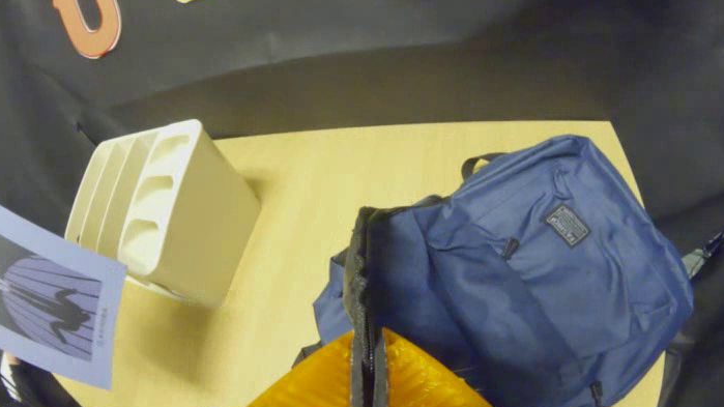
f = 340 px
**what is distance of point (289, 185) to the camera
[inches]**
about 22.5 inches

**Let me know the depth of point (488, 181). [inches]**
about 14.6 inches

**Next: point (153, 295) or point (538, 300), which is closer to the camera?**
point (538, 300)

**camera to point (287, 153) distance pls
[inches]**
about 24.7 inches

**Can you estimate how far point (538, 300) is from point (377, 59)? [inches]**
about 16.0 inches

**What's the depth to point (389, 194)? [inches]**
about 19.5 inches

